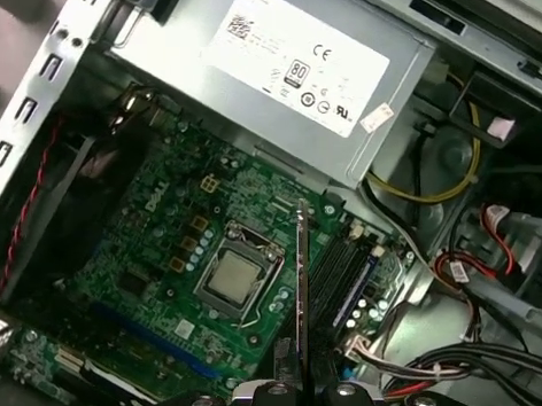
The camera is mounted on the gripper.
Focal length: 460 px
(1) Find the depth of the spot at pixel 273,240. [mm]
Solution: approx. 358 millimeters
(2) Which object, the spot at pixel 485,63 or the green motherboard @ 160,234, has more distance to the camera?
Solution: the green motherboard @ 160,234
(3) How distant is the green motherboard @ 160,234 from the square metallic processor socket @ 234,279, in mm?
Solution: approx. 67 millimeters
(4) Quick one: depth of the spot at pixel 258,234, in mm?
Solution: approx. 353 millimeters
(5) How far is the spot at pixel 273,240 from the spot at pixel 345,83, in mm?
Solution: approx. 173 millimeters
